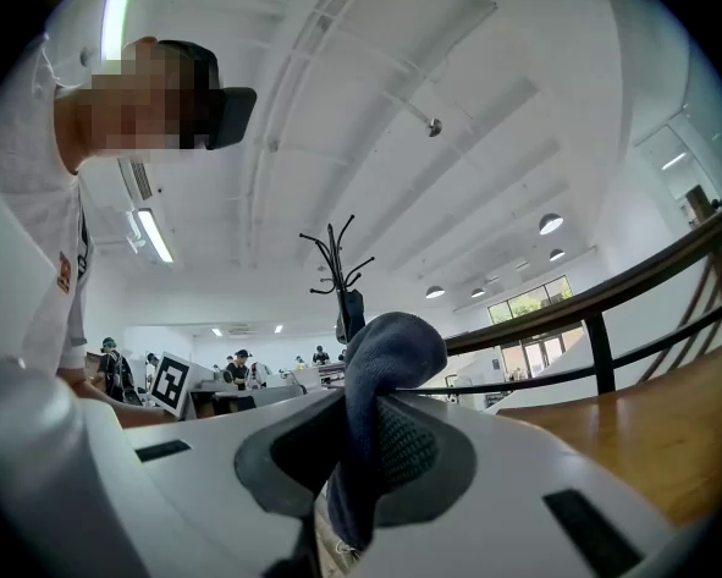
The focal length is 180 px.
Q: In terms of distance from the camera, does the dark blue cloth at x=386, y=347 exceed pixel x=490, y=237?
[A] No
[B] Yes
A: A
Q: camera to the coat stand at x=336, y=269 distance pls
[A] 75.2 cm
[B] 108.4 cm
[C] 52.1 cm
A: B
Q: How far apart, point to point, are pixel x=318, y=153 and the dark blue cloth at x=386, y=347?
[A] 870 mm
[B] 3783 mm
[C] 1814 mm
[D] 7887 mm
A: B
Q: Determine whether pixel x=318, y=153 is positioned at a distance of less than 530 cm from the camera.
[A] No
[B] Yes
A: B
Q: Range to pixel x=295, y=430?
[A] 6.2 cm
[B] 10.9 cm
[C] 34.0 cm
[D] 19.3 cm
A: A
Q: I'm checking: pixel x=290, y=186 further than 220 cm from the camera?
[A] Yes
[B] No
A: A
